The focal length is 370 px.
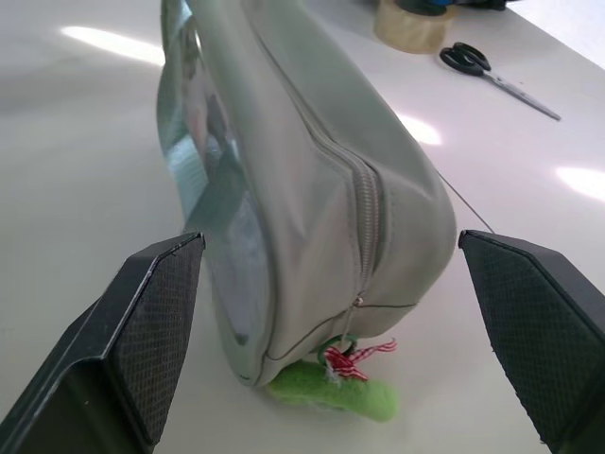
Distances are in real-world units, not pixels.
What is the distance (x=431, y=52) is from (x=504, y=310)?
541mm

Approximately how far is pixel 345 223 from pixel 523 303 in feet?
0.23

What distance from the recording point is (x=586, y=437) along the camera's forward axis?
63mm

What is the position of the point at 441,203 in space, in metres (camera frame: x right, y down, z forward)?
(0.055, -0.009, 0.143)

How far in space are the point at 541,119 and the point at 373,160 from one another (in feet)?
1.39

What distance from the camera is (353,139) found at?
6.09 inches

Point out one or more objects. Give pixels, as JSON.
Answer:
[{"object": "green plush keychain", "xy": [334, 392]}]

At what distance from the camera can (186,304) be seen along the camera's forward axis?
0.09 metres

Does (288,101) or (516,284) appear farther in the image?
(288,101)

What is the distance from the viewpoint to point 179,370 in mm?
79

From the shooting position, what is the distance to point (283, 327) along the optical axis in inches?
5.52

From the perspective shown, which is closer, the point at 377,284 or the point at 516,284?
the point at 516,284

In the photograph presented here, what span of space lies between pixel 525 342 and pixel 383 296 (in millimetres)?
86

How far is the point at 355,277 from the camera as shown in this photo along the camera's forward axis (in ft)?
0.48

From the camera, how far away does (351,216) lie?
13.6cm

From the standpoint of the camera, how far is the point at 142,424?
6.4 cm

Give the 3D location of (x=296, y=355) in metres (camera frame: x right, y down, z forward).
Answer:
(-0.001, 0.057, 0.163)

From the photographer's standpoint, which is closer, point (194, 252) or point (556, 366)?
point (556, 366)
